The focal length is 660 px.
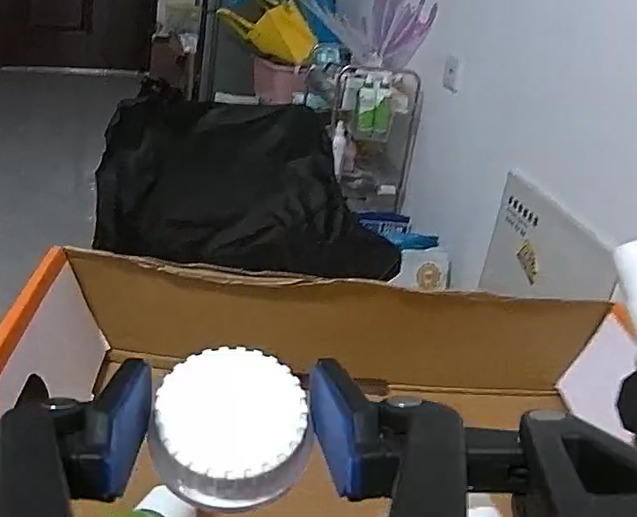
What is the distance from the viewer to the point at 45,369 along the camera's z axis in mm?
281

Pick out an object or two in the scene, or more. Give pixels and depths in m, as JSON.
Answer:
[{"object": "open cardboard box", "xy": [352, 321], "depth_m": 0.366}]

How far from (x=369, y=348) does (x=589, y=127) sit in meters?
0.96

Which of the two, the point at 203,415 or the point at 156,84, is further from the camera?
the point at 156,84

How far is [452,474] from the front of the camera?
0.09m

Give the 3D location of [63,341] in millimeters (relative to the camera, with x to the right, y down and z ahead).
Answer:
(-125, 43, 308)

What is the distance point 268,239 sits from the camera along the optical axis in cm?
136.2

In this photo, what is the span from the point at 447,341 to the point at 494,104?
4.050ft

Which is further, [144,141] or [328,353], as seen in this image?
[144,141]

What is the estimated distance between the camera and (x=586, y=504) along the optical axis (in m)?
0.07

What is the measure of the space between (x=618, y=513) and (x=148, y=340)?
1.057 ft

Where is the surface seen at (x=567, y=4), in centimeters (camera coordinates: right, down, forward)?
(51.6, -49.6, 119.2)

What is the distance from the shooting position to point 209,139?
1.34 metres

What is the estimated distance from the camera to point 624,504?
0.232 ft

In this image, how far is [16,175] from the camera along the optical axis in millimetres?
2457

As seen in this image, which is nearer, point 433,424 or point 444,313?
point 433,424

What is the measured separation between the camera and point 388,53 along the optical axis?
211.2 cm

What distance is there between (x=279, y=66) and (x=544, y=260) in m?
1.50
